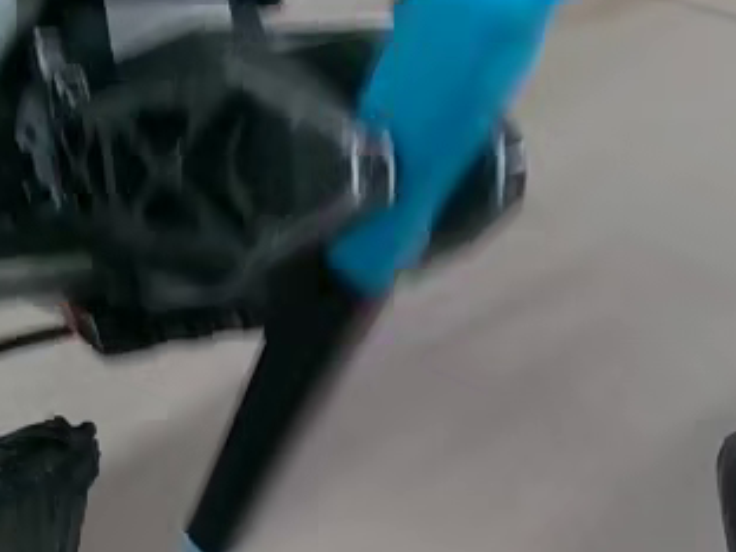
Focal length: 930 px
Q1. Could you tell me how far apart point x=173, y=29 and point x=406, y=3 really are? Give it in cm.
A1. 5.6 cm

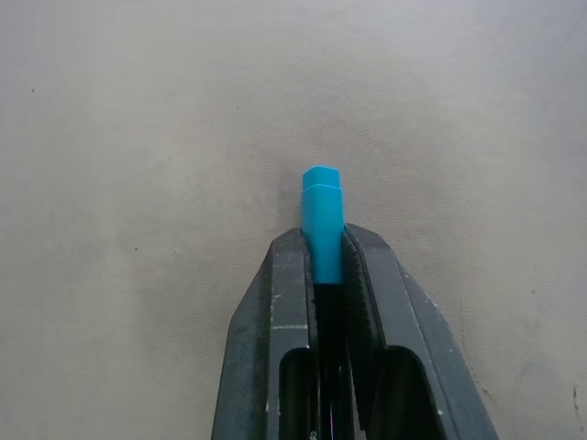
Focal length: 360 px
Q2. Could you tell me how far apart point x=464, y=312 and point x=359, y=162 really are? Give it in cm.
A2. 5.4 cm

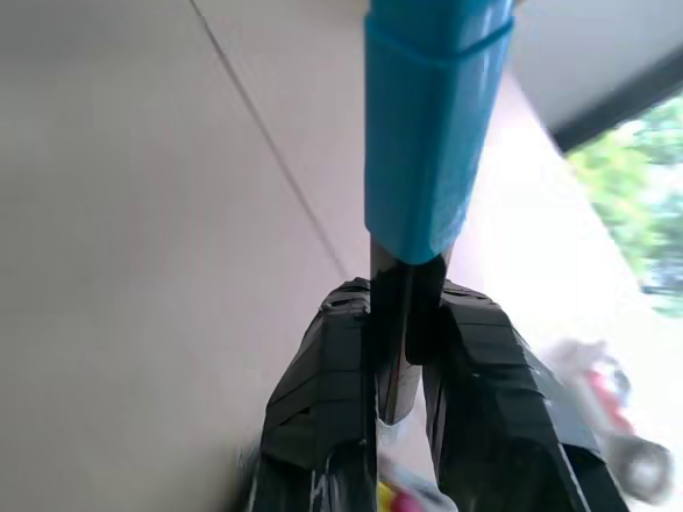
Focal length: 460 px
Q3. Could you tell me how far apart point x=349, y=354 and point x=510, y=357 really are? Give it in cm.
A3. 2.3 cm

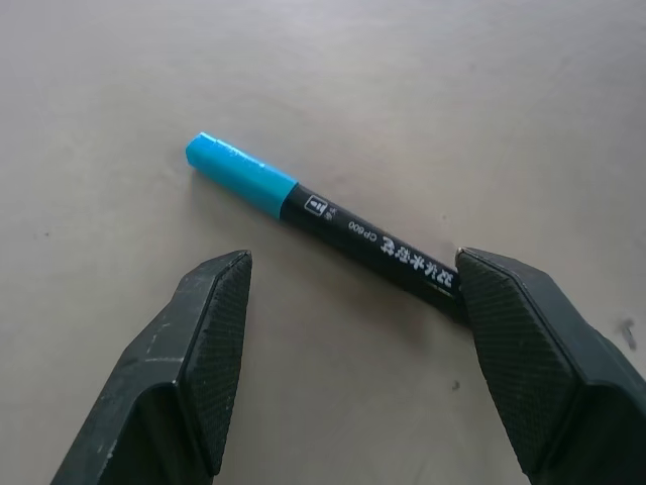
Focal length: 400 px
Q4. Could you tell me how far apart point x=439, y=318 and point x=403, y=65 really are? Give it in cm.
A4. 8.9 cm

